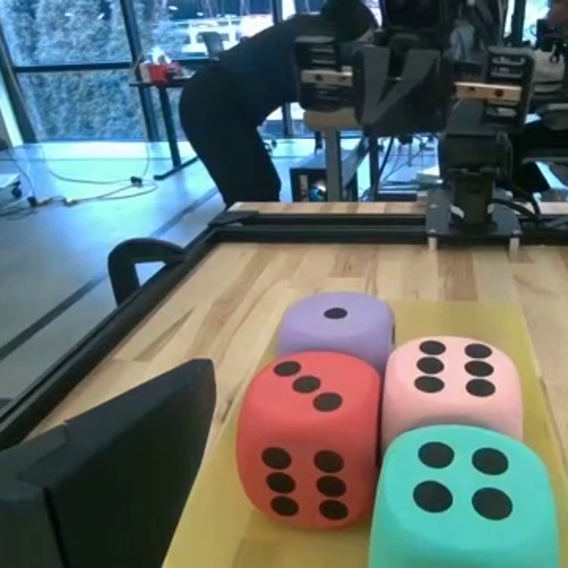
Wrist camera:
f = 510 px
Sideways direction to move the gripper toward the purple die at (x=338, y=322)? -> Left.
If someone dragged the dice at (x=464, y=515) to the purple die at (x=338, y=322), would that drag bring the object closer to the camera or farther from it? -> Farther.
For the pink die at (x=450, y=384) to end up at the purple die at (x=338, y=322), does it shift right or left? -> Left.
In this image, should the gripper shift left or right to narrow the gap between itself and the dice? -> Right.
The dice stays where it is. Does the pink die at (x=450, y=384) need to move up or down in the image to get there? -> Down.
